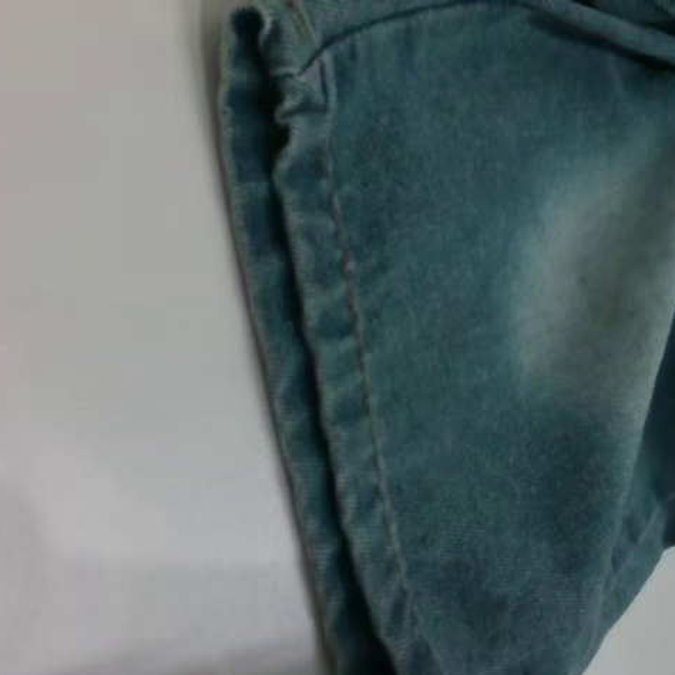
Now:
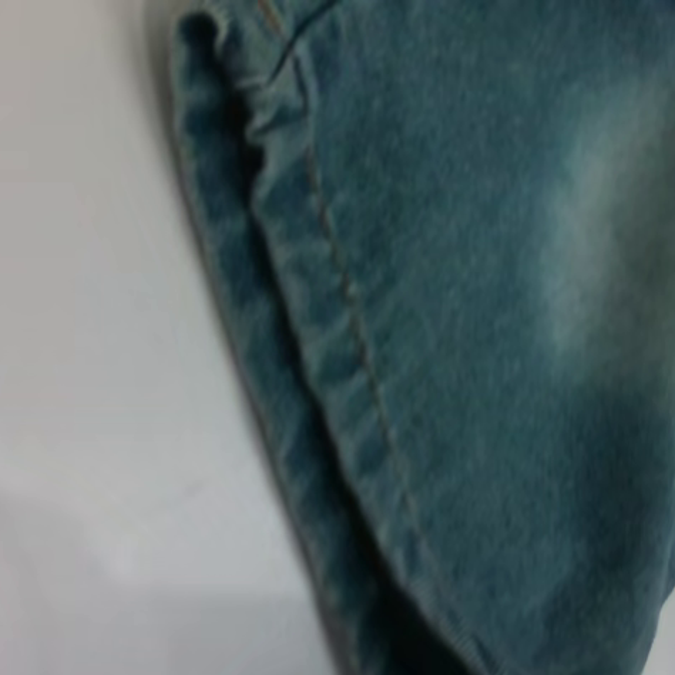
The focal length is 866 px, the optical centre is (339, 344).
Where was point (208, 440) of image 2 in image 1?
[233, 413]
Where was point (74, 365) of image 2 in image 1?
[133, 335]
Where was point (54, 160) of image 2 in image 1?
[129, 165]
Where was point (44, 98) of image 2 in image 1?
[125, 114]
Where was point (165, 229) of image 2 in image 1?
[211, 231]
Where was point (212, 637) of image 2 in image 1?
[227, 584]
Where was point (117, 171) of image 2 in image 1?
[176, 179]
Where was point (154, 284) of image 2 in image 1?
[199, 275]
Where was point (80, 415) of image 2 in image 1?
[135, 377]
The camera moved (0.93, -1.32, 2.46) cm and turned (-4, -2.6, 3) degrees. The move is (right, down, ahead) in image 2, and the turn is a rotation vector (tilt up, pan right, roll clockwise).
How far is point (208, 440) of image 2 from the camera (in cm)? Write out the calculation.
Same point in image 1: (233, 413)
Lens distortion: small
Corrected for the turn = (233, 413) rotated by (4, 2.6, -3) degrees = (275, 357)
Parallax in y = 357 - 440 = -83 px
Pixels from centre = 357 - 344 = 13 px
Depth = (focal length * move down - pixels from centre * move ahead) / parallax = (866 * (-1.32) - 13 * 2.46) / (-83) = (-1143.12 - 31.98) / (-83) = -1175.1 / (-83) = 14.2 cm
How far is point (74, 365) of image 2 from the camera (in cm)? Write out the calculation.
Same point in image 1: (133, 335)
Lens distortion: small
Corrected for the turn = (133, 335) rotated by (4, 2.6, -3) degrees = (172, 285)
Parallax in x = 172 - 74 = 98 px
Pixels from centre = 172 - 339 = -167 px
Depth = (focal length * move right - pixels from centre * move ahead) / parallax = (866 * 0.93 - (-167) * 2.46) / 98 = (805.38 - (-410.82)) / 98 = 1216.2 / 98 = 12.4 cm
